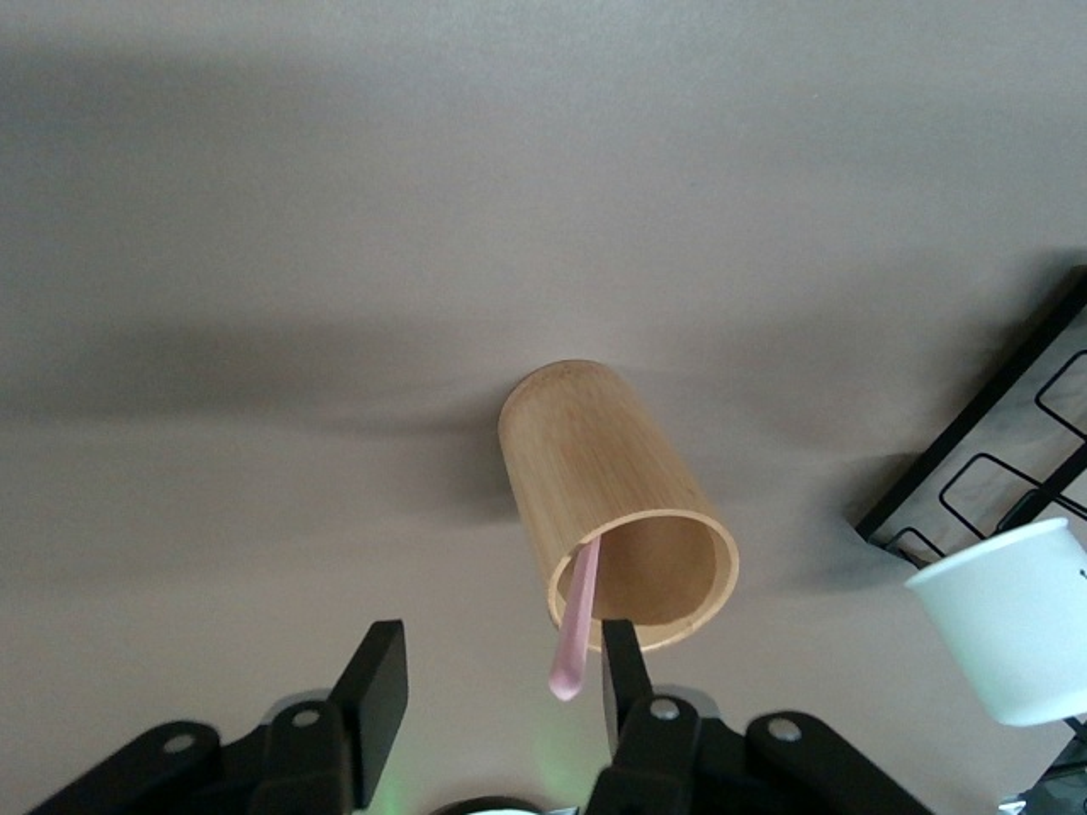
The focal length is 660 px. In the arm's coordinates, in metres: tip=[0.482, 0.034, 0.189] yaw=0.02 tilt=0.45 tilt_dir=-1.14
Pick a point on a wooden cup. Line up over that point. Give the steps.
Wooden cup: at (595, 467)
Spot straight below the gripper: (446, 340)
Gap right in the image: about 0.051 m
Gap up in the image: about -0.020 m
Image right, in the arm's axes = (cos(yaw), sin(yaw)) = (cos(0.02), sin(0.02)) = (1.000, 0.020)
Image up, in the arm's axes = (-sin(yaw), cos(yaw)) = (-0.020, 1.000)
Move = gap right * image right + gap up * image up = 0.051 * (1.000, 0.020) + (-0.020) * (-0.020, 1.000) = (0.051, -0.019) m
Target = tip + move = (0.482, 0.034) + (0.051, -0.019) = (0.533, 0.015) m
Distance to move = sqrt(0.051^2 + (-0.019)^2) = 0.054 m
Lined up already (within 0.02 m)? 0.054 >= 0.02, so no
